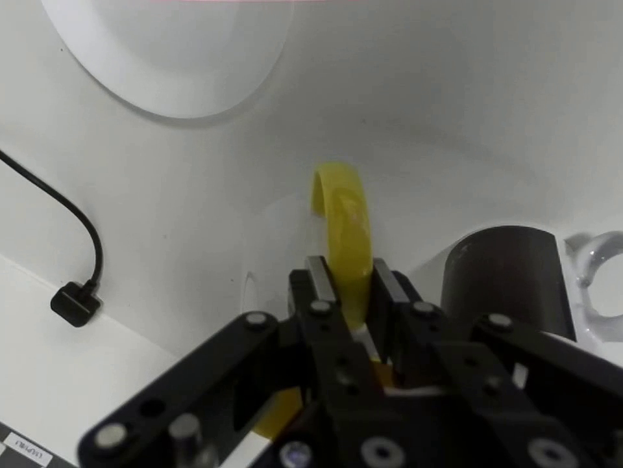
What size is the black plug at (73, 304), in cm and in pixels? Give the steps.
True size ≈ 5.6 cm
Endpoints: (63, 318), (92, 282)
Apparent size = √((92 - 63)² + (318 - 282)²) = 46 px
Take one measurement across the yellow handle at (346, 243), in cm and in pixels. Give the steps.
True size ≈ 1.5 cm
Endpoints: (328, 248), (370, 238)
Apparent size = √((370 - 328)² + (248 - 238)²) = 43 px
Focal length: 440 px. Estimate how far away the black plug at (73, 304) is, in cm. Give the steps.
Depth = focal length × true size / apparent size = 440 × 5.6 / 46 = 53.6 cm
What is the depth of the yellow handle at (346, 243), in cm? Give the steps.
Depth = focal length × true size / apparent size = 440 × 1.5 / 43 = 15.3 cm
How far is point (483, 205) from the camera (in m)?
0.31
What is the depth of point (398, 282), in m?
0.15
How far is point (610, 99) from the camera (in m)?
0.25
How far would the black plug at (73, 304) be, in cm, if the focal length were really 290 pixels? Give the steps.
Depth = focal length × true size / apparent size = 290 × 5.6 / 46 = 35.3 cm
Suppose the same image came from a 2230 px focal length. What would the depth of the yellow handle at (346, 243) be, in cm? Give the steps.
Depth = focal length × true size / apparent size = 2230 × 1.5 / 43 = 77.8 cm
